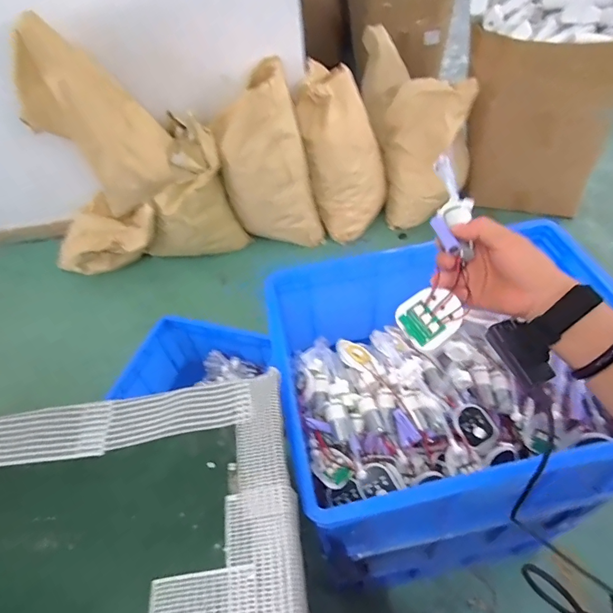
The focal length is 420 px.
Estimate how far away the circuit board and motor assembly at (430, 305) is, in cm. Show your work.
Endpoints: (451, 164), (406, 337)
Actual size ≈ 18.4 cm
Size in the image = √((451 - 406)² + (337 - 164)²) = 179 px
Depth = focal length × actual size / size in the image = 420 × 18.4 / 179 = 43.2 cm
